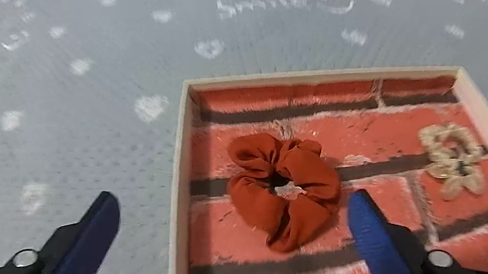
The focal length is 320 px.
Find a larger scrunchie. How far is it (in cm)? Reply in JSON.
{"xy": [295, 221], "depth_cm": 21.5}
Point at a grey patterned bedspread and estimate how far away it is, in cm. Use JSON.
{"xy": [49, 104], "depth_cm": 36.0}
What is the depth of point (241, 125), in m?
0.313
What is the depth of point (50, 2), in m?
0.607
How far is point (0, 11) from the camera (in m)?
0.628
